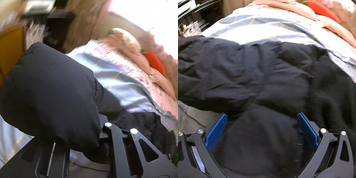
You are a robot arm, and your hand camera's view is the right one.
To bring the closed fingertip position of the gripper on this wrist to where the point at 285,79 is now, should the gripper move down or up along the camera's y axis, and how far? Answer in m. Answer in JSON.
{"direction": "up", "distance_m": 0.052}

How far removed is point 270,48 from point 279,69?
65mm

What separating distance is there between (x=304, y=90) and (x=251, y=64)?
0.112 m

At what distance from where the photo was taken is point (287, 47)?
0.189 metres

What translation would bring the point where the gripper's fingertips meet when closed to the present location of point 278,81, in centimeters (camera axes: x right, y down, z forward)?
(2.7, -5.0, 1.5)

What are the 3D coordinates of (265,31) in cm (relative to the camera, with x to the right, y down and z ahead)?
(-0.4, -23.3, 28.4)

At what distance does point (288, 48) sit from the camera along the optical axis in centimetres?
18.7

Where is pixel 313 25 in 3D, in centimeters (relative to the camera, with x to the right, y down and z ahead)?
(35.2, -46.4, 41.8)

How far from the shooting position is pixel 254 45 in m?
0.186

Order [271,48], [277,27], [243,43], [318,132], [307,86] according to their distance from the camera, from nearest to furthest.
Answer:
[318,132] < [307,86] < [271,48] < [243,43] < [277,27]

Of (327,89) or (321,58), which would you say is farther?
(321,58)

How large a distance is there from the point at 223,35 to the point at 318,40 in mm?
432

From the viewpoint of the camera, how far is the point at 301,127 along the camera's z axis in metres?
0.092

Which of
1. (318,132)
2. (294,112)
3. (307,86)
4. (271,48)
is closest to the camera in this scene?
(318,132)

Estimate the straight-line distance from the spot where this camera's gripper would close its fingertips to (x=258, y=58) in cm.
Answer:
10.6

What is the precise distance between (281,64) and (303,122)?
11.8cm

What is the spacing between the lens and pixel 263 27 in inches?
11.58

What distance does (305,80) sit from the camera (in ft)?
0.522

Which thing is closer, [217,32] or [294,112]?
[294,112]

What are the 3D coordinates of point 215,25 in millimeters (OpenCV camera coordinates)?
(-298, -377, 321)

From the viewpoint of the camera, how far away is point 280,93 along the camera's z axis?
13.7 cm

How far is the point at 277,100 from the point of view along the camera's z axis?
13.6 cm

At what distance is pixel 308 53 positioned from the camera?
0.194 m

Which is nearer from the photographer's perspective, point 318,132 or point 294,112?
point 318,132

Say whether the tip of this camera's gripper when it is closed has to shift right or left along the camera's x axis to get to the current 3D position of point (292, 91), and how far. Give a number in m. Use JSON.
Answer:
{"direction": "right", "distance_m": 0.050}

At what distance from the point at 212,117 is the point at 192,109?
0.071 meters

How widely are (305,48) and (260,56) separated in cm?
13.5
